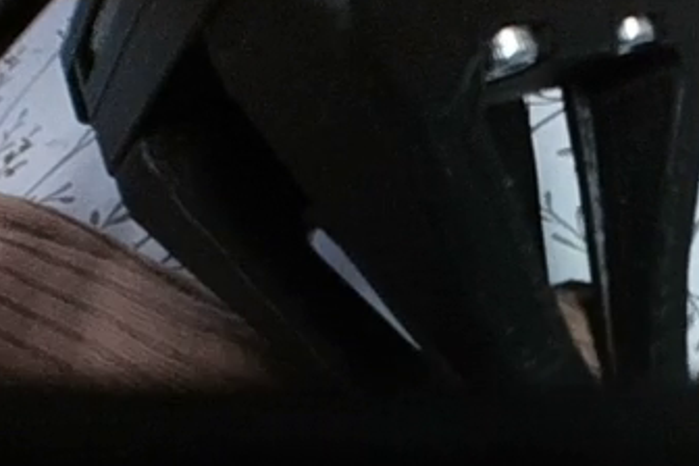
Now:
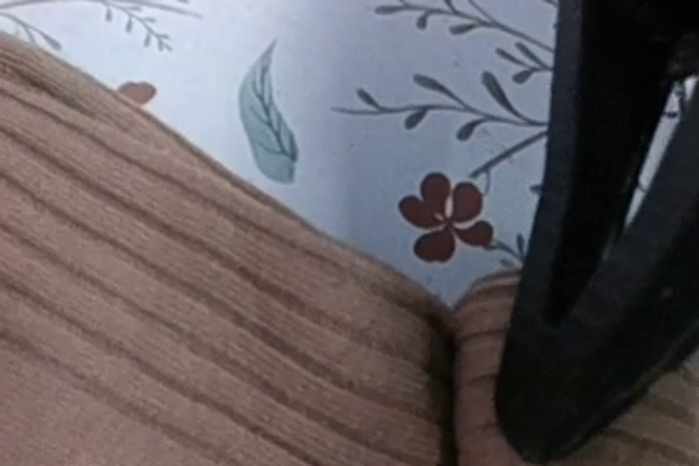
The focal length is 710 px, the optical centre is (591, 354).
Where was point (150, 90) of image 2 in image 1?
hidden
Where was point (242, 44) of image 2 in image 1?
hidden
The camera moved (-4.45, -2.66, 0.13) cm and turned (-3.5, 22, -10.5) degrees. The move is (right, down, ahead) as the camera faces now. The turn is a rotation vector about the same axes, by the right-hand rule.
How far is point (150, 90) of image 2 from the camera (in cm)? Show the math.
Match in image 1: hidden, so can't triangulate
Depth by eye: about 10.1 cm
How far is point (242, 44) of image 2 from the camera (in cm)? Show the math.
Match in image 1: hidden, so can't triangulate
Depth by eye: about 11.4 cm
